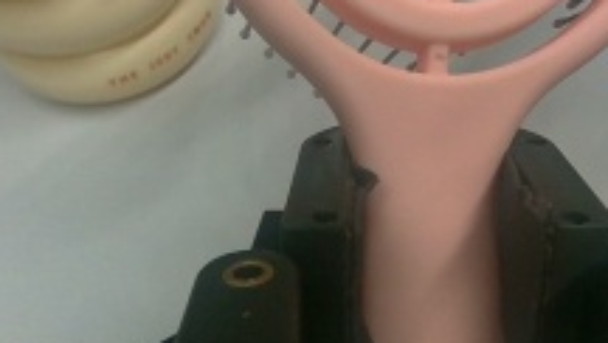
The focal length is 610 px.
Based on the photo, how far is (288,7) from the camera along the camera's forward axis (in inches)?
2.84

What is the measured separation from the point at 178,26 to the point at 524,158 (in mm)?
205

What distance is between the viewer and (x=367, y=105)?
0.076 metres

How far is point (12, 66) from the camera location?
0.261 m

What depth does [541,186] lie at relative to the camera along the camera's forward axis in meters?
0.072

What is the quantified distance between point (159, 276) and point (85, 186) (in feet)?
0.175

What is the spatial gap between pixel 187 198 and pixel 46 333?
0.228ft

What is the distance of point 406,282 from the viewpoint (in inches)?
3.01

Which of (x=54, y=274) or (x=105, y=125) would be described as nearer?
(x=54, y=274)

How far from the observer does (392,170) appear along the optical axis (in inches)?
3.01

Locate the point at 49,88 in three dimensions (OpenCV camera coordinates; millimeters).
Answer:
(-105, -35, 264)

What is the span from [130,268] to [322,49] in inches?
7.36

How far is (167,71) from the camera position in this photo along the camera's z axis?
26.8 centimetres

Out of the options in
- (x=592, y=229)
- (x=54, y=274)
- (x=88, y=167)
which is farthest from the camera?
(x=88, y=167)

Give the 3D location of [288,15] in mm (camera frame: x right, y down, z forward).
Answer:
(-2, -18, 72)

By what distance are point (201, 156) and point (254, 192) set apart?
3.0 cm

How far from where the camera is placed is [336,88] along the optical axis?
0.248 ft

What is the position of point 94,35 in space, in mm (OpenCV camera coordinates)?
(-77, -51, 235)

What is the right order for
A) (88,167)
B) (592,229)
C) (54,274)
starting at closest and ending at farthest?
(592,229), (54,274), (88,167)

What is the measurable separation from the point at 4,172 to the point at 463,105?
0.242 m

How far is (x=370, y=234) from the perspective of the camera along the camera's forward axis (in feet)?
0.256

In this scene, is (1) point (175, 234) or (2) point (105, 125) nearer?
(1) point (175, 234)

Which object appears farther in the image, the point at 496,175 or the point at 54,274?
the point at 54,274
